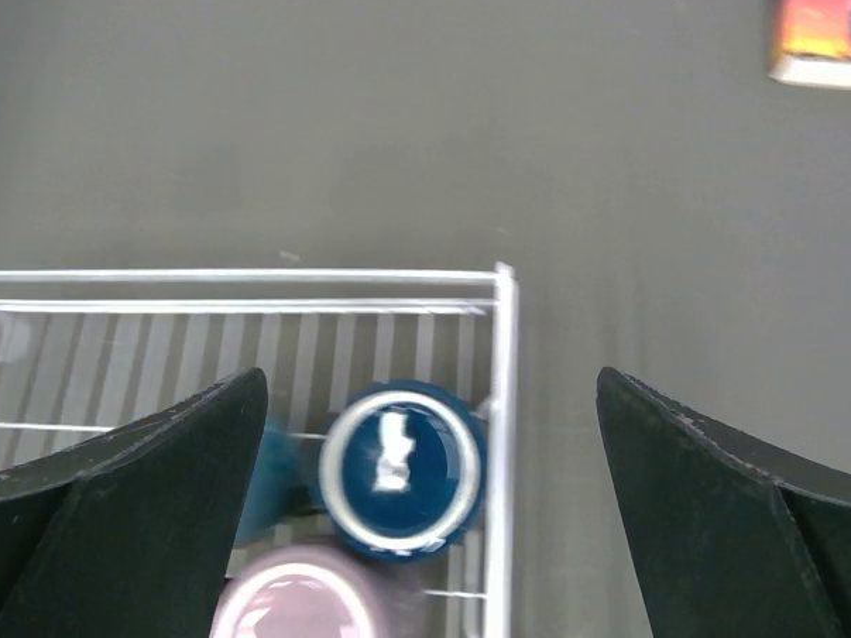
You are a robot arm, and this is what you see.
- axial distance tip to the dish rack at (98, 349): 17 centimetres.
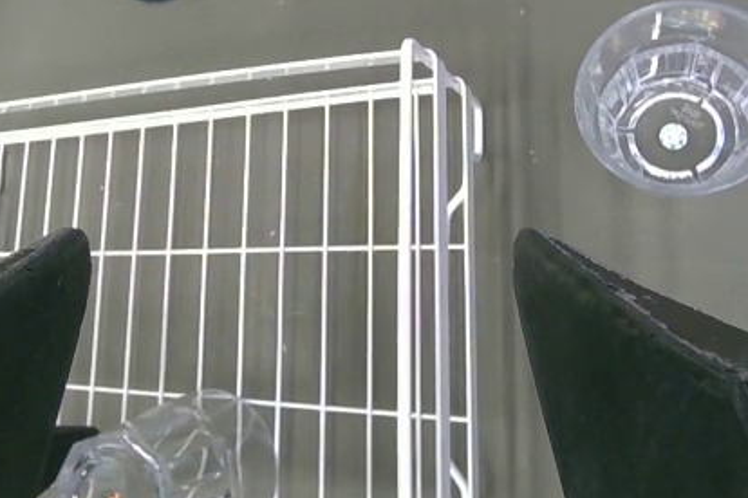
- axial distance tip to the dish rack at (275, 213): 18 centimetres.
